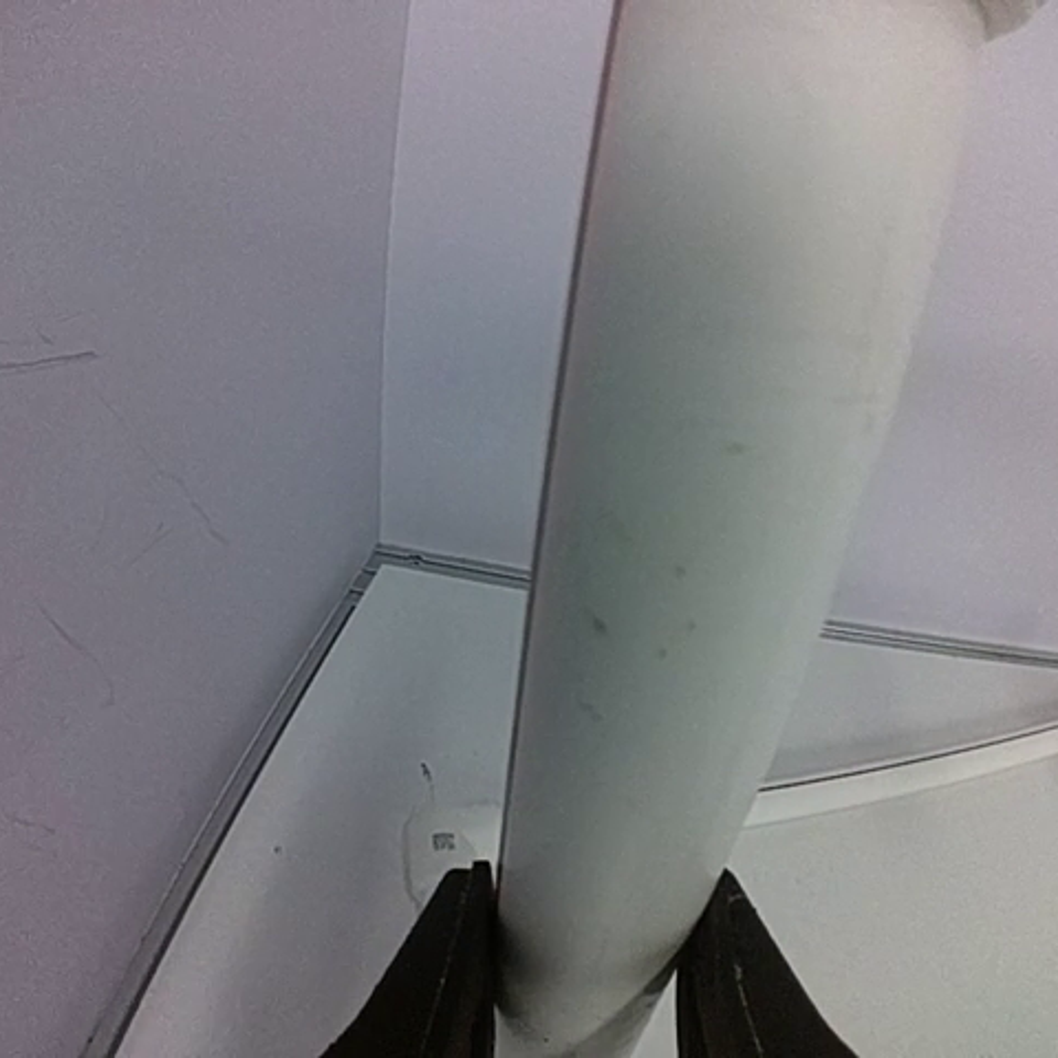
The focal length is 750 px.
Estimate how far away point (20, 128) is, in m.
0.160
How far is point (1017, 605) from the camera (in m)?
0.605
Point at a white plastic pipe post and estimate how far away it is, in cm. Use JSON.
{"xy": [779, 133], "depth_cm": 4.0}
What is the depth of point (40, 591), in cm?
21.6
